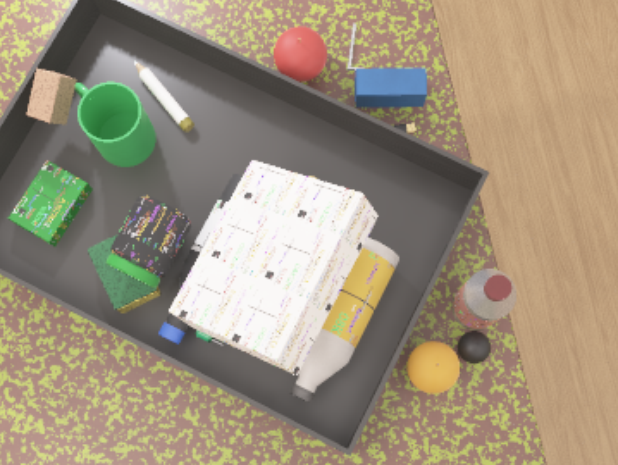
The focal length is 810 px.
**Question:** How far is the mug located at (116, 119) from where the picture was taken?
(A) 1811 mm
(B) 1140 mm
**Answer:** (B)

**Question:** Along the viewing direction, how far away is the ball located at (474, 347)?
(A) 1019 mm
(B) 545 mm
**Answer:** (A)

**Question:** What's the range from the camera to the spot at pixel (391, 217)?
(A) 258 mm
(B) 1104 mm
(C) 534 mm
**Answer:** (B)

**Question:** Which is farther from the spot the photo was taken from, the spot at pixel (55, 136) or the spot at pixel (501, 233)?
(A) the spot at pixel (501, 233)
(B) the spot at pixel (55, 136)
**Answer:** (A)

